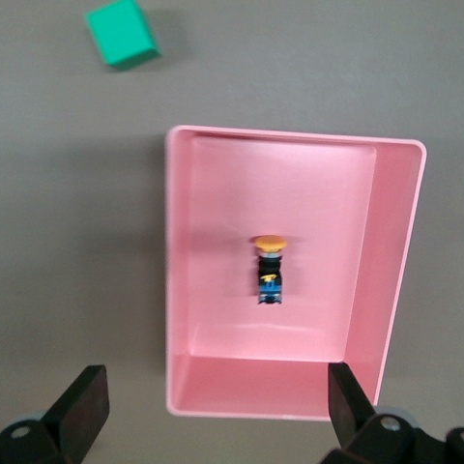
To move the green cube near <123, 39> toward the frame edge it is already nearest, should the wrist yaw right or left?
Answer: right
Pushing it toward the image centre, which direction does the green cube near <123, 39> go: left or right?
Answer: right
